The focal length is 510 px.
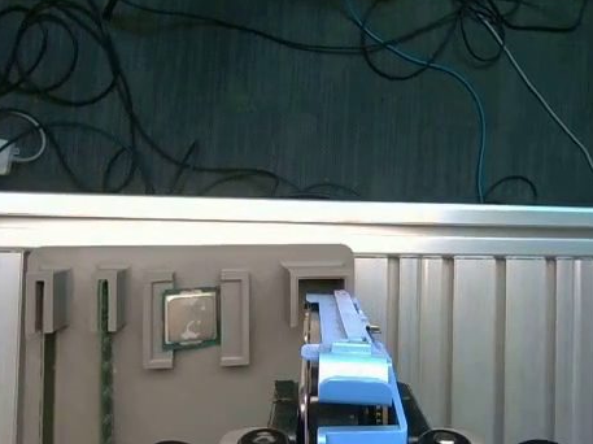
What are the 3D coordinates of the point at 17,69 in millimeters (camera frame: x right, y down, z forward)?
(-611, -335, 1133)

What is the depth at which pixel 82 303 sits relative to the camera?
1.081 feet

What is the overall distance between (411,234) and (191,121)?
89.0 centimetres

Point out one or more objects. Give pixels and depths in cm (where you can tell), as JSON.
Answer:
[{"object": "disk", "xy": [339, 333]}, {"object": "grey tray", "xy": [256, 275], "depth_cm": 34.1}]

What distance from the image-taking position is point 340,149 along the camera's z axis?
119.3cm

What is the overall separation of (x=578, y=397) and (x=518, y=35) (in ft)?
3.620

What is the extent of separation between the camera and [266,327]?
340 mm

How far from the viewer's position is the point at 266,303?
34.0 cm

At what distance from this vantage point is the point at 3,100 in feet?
3.705

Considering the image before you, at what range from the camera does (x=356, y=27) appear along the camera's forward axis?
1.200m

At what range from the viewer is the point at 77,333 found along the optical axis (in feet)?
1.083

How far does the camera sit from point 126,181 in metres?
1.147

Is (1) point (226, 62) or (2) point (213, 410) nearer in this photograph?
(2) point (213, 410)

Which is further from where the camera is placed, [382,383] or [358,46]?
[358,46]

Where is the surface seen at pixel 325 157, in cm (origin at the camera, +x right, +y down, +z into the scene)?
(6.7, -14.9, 118.9)

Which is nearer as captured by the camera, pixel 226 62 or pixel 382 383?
pixel 382 383

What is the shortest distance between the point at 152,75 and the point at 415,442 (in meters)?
1.158

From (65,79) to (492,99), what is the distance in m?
0.995
